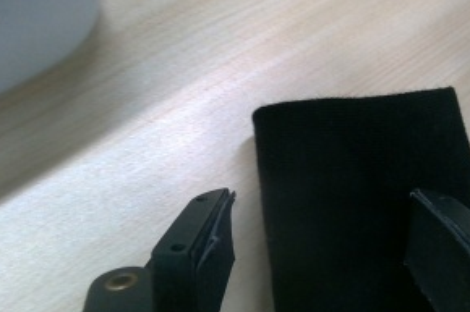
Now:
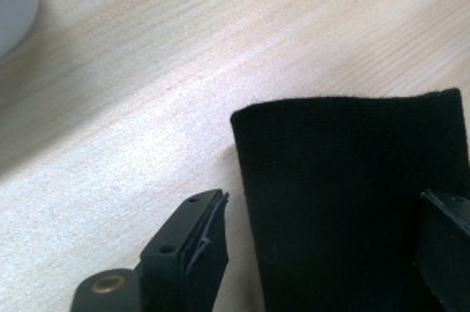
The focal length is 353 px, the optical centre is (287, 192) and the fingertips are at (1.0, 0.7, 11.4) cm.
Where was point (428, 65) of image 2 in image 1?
[436, 74]
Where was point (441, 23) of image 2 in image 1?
[448, 36]
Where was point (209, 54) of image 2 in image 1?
[243, 58]
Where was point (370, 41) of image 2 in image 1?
[385, 51]
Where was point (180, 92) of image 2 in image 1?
[216, 93]
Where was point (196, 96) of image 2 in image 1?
[231, 96]
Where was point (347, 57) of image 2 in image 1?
[364, 65]
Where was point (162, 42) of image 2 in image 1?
[201, 47]
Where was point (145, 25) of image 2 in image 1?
[186, 31]
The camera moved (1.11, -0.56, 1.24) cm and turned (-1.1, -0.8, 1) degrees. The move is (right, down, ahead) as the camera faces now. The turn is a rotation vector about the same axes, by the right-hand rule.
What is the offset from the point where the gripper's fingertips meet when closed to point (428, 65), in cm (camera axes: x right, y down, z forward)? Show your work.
Match in image 1: (436, 74)
Lens distortion: small
Without the rotation = (436, 74) rotated by (1.1, 0.8, -1) degrees = (441, 63)
Shift in x = 441 - 428 = 13 px
Pixels from centre = 441 - 287 = 154 px
Depth = (focal length · move right - pixels from centre · move ahead) / shift = (353 · 1.11 - 154 · 1.24) / 13 = (391.83 - 190.96) / 13 = 200.87 / 13 = 15.5 cm
Right of the camera = (x - centre x) · depth / focal length = (428 - 287) · 15.5 / 353 = 6.2 cm
Down from the camera = (y - centre y) · depth / focal length = (65 - 192) · 15.5 / 353 = -5.6 cm
From the fingertips = (right, down, depth) - fingertips = (6.2, -5.6, 15.5) - (1.0, 0.7, 11.4) = (5.2, -6.3, 4.1) cm
Between the fingers? no
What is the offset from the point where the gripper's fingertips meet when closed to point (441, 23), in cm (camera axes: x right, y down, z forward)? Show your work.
Match in image 1: (448, 36)
Lens distortion: small
Without the rotation = (448, 36) rotated by (1.1, 0.8, -1) degrees = (453, 24)
Shift in x = 453 - 441 = 12 px
Pixels from centre = 453 - 287 = 166 px
Depth = (focal length · move right - pixels from centre · move ahead) / shift = (353 · 1.11 - 166 · 1.24) / 12 = (391.83 - 205.84) / 12 = 185.99 / 12 = 15.5 cm
Right of the camera = (x - centre x) · depth / focal length = (441 - 287) · 15.5 / 353 = 6.8 cm
Down from the camera = (y - centre y) · depth / focal length = (23 - 192) · 15.5 / 353 = -7.4 cm
From the fingertips = (right, down, depth) - fingertips = (6.8, -7.4, 15.5) - (1.0, 0.7, 11.4) = (5.8, -8.1, 4.1) cm
Between the fingers? no
